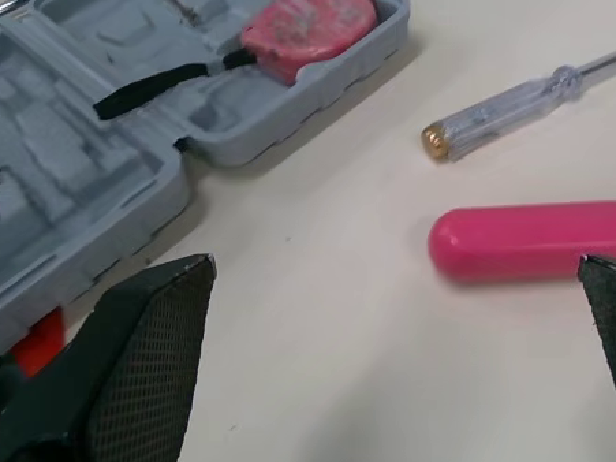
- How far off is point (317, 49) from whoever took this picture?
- Approx. 23.0 cm.
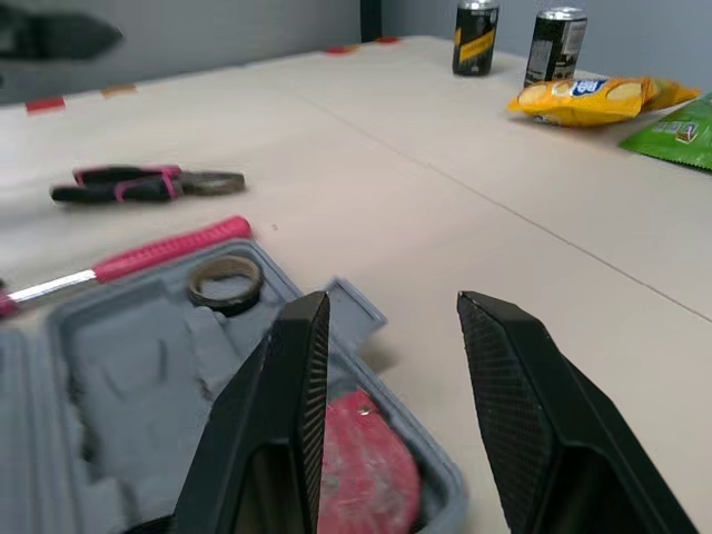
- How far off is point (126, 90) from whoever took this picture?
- Approx. 61.9 cm.
